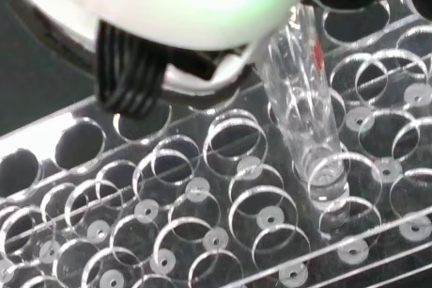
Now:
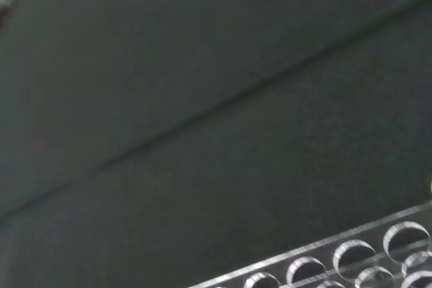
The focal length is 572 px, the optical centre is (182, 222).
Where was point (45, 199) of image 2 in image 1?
out of view
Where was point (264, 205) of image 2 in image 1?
[30, 74]
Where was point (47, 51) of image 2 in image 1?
out of view
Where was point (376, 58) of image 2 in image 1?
out of view
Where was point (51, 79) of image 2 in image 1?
out of view
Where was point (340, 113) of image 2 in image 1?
out of view
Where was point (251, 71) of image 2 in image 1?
out of view
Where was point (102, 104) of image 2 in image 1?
out of view
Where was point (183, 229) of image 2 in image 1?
out of view
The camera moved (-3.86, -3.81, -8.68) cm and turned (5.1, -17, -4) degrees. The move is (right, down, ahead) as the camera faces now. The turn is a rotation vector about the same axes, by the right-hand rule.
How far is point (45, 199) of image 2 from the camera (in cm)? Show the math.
Match in image 1: out of view, so can't triangulate
Depth ≈ 52.4 cm
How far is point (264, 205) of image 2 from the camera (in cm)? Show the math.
Match in image 1: (30, 74)
Lens distortion: small
Without the rotation = (30, 74) rotated by (-5.1, 17, 4) degrees = (213, 127)
Shift in y = 127 − 205 = -78 px
Pixels from centre = 127 − 222 = -95 px
Depth = (focal length × move down − pixels from centre × move ahead) ÷ shift = (572 × (-3.81) − (-95) × (-8.68)) ÷ (-78) = (-2179.32 − 824.6) ÷ (-78) = -3003.92 ÷ (-78) = 38.5 cm
